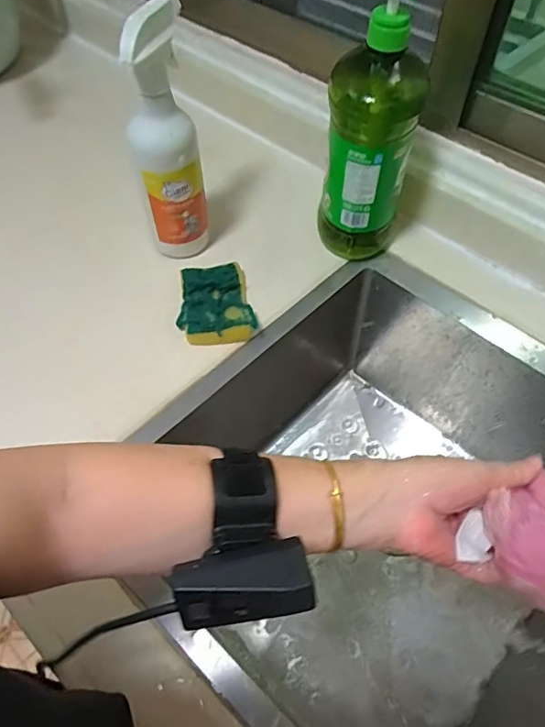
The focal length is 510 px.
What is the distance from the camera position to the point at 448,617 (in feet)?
1.785

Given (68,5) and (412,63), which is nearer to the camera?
(412,63)

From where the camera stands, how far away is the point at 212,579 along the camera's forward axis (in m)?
0.253

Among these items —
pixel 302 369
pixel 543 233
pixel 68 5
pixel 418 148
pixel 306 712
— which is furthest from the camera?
pixel 68 5

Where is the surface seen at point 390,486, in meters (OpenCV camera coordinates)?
(0.073, 0.076, 0.310)

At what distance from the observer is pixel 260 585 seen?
0.812ft

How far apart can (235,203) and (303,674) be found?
21.61 inches

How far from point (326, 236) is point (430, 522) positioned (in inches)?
15.58

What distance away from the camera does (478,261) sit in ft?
1.947

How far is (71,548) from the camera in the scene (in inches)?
10.07

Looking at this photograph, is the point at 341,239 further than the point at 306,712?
Yes

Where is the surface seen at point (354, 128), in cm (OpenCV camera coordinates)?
(8.1, -22.5, 50.1)

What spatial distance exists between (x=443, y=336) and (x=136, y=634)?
433 mm

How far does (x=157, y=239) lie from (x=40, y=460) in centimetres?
37.6

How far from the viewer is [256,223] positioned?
639mm

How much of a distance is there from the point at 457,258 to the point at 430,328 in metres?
0.090

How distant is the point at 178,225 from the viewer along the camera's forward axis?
0.564m

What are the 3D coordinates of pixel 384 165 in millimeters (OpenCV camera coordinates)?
(111, -194, 508)

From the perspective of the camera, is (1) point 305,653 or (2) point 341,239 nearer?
(1) point 305,653

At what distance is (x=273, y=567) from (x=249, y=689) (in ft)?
0.540

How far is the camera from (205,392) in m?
0.495

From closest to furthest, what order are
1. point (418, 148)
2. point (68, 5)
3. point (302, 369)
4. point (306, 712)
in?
point (306, 712), point (418, 148), point (302, 369), point (68, 5)

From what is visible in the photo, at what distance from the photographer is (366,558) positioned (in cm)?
59.3
